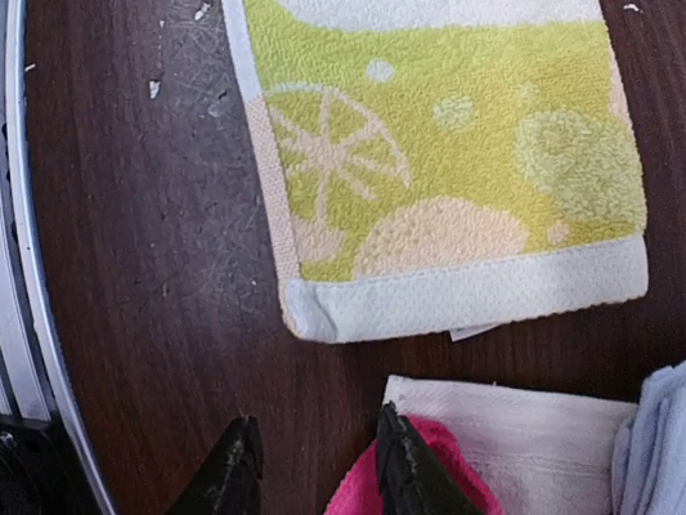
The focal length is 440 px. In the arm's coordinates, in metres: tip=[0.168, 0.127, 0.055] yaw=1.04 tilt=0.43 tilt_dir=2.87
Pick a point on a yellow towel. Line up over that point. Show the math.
Yellow towel: pixel (425, 58)
Going straight down, the gripper lands at: (336, 365)
Error right in the image ≈ 0.032 m
Error up in the image ≈ 0.101 m
Image right, in the arm's axes = (cos(yaw), sin(yaw)) = (cos(1.04), sin(1.04)) = (0.506, 0.862)
Image up, in the arm's axes = (-sin(yaw), cos(yaw)) = (-0.862, 0.506)
Move = error right × image right + error up × image up = 0.032 × (0.506, 0.862) + 0.101 × (-0.862, 0.506) = (-0.071, 0.079) m
Target = tip + move = (0.168, 0.127) + (-0.071, 0.079) = (0.097, 0.206) m
Length of the move = √((-0.071)² + 0.079²) = 0.106 m
Lined up before the move (within 0.02 m)? 0.106 ≥ 0.02, so no
